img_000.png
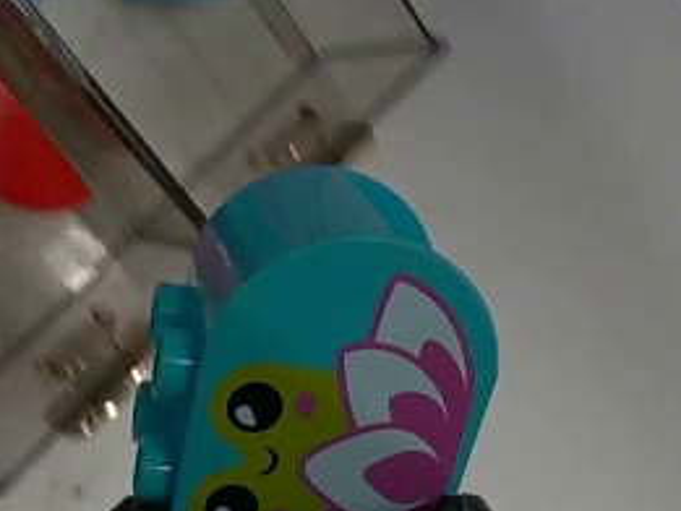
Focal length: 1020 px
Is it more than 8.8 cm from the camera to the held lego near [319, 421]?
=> yes
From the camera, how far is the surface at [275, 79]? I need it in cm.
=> 31.9 cm
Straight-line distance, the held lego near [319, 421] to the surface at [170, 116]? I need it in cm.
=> 19.4 cm
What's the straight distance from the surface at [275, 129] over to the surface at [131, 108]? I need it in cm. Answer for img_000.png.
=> 4.2 cm
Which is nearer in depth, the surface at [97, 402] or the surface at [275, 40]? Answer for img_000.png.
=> the surface at [97, 402]
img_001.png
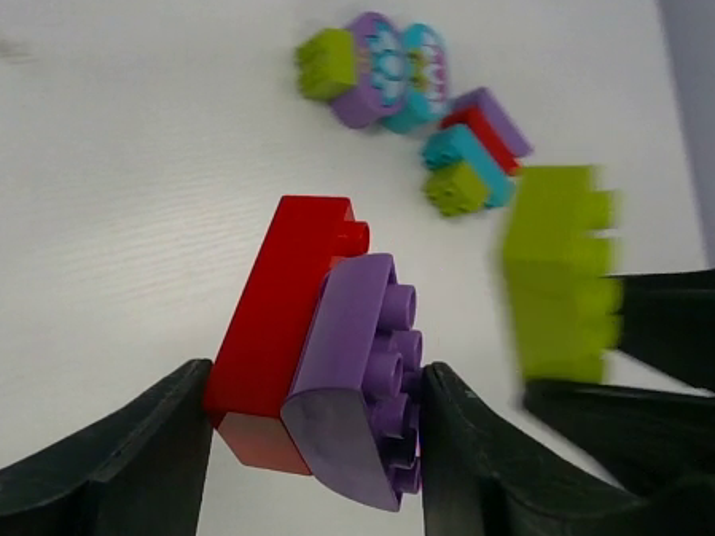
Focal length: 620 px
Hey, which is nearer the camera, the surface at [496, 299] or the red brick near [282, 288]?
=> the red brick near [282, 288]
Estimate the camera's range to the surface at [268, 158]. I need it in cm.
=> 36.7 cm
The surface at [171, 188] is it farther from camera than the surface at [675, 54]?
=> no
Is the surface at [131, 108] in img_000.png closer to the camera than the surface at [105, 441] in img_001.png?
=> no
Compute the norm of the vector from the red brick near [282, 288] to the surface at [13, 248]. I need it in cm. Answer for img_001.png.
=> 19.8 cm
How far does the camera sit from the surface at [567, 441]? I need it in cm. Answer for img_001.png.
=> 17.4 cm
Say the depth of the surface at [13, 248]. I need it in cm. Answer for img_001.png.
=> 28.1 cm
